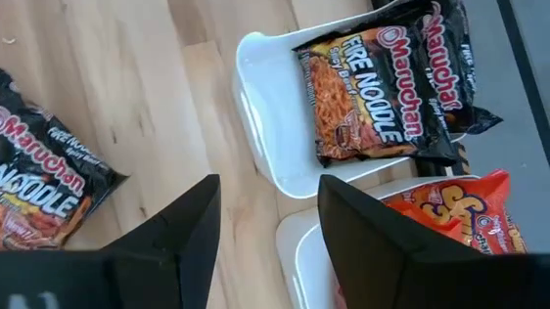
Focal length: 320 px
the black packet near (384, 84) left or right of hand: right
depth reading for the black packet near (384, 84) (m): 0.274
